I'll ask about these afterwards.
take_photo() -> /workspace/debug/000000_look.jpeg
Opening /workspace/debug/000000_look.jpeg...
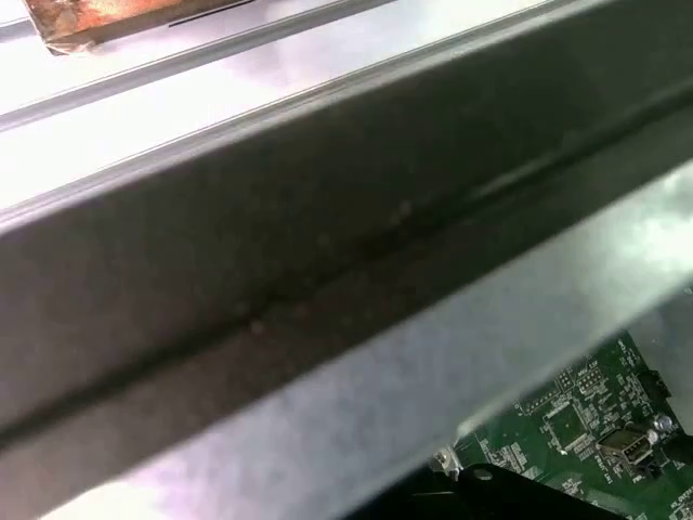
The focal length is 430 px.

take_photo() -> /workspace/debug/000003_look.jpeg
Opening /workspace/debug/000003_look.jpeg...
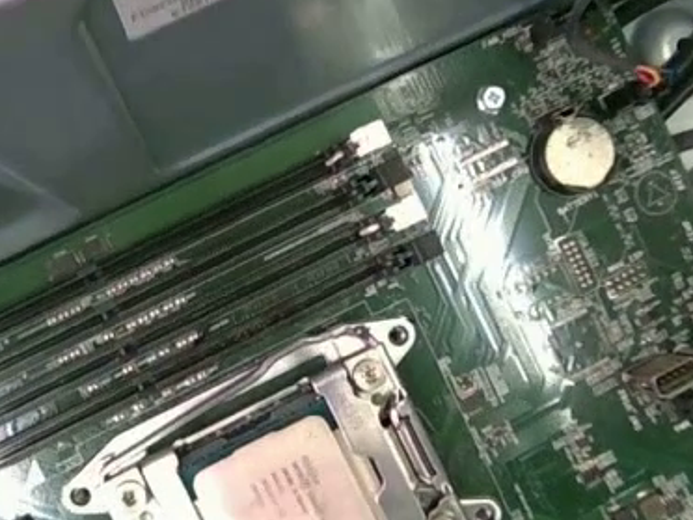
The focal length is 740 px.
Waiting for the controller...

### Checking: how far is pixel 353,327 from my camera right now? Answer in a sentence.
It's about 19.8 cm away.

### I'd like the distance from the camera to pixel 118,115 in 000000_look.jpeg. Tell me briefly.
Approximately 19.6 cm.

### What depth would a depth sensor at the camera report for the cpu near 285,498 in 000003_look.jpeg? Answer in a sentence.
The depth is 18.9 cm.

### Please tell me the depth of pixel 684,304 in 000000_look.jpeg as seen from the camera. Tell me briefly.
22.2 cm or so.

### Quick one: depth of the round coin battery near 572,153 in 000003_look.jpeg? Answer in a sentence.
That's 20.9 cm.

